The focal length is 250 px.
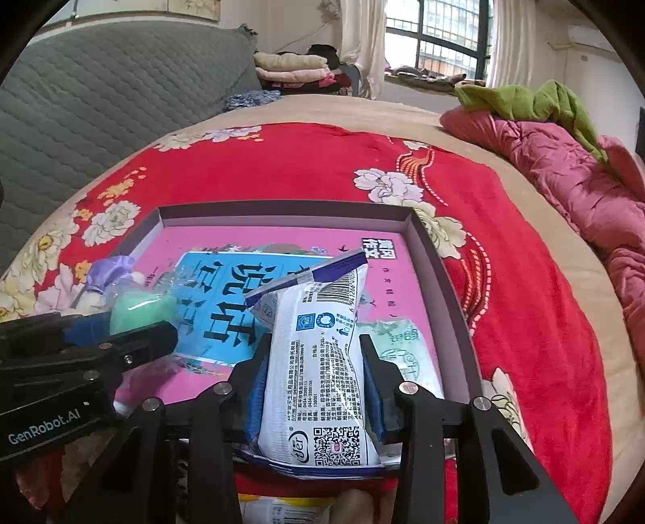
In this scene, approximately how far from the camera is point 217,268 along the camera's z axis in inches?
8.41

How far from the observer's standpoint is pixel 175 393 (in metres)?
0.128

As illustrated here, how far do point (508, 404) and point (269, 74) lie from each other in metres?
1.914

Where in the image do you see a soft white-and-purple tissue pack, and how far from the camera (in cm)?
[315, 362], 9.5 cm

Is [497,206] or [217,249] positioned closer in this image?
[217,249]

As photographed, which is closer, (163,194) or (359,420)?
(359,420)

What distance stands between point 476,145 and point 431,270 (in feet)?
2.750

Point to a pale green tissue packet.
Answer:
(398, 343)

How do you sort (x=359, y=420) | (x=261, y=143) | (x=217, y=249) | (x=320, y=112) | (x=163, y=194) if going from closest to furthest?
(x=359, y=420)
(x=217, y=249)
(x=163, y=194)
(x=261, y=143)
(x=320, y=112)

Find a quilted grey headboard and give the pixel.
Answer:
(100, 100)

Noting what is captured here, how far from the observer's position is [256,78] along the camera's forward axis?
1.250m

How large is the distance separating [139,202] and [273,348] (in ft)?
1.156

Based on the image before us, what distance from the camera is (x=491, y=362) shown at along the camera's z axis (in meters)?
0.142

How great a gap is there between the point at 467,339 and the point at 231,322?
158mm

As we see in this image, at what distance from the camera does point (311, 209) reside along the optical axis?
252 millimetres

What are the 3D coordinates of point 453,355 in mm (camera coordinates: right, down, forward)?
(85, 50, 134)

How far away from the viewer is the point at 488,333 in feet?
0.538

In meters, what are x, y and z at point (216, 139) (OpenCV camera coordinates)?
(-0.234, -0.316, 0.476)

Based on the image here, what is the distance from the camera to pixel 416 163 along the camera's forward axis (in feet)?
1.285

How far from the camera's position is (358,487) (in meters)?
0.094
